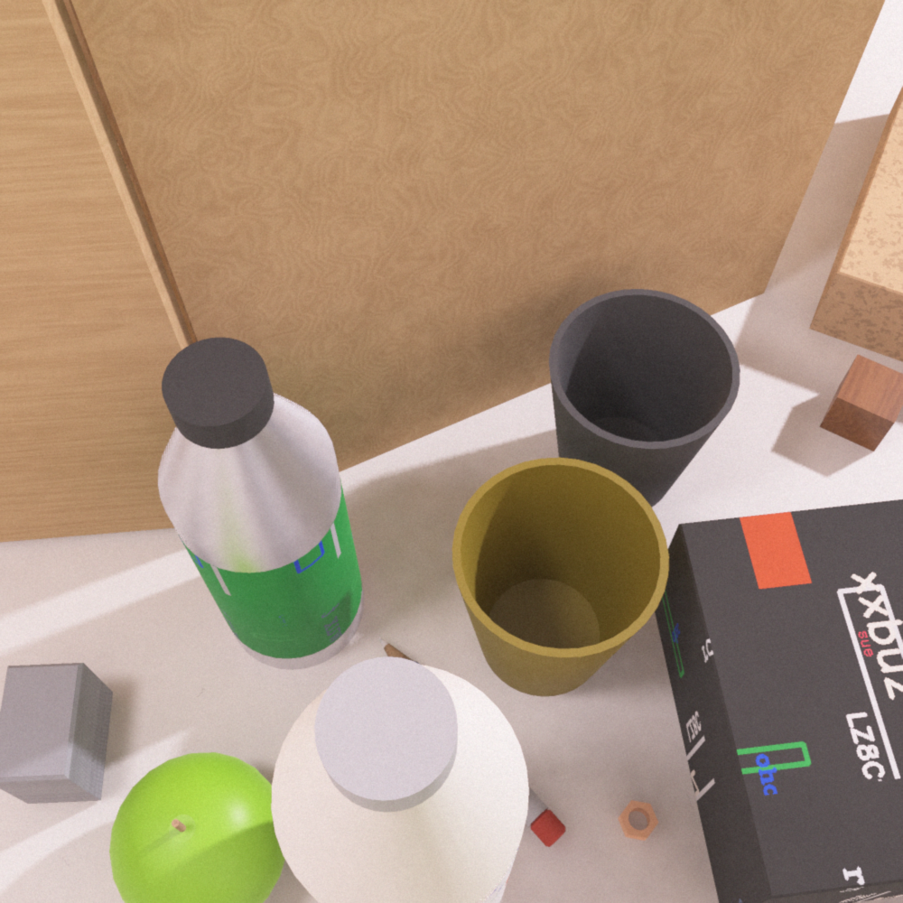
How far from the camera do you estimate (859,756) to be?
359 millimetres

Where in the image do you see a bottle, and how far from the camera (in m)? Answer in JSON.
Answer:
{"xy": [259, 507], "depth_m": 0.327}

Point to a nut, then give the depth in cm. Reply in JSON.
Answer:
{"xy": [646, 812], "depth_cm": 41.2}

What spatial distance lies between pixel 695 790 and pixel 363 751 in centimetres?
23.8

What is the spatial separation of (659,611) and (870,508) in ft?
0.312

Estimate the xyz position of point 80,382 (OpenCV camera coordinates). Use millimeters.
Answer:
(-128, -24, 367)

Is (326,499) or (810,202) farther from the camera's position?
(810,202)

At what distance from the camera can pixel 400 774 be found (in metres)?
0.218

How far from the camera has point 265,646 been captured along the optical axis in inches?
16.59

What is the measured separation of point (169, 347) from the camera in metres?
0.354

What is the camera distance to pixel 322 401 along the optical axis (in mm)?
434

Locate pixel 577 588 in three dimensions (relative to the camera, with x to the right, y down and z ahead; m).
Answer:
(0.054, 0.058, 0.455)

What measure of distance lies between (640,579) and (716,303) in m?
0.185

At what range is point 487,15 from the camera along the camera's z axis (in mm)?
307

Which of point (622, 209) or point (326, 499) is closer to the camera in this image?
point (326, 499)

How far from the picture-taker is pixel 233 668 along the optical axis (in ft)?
1.462

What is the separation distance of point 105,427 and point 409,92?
170 mm

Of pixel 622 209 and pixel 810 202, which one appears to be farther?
pixel 810 202

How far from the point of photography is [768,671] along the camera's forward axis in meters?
0.373
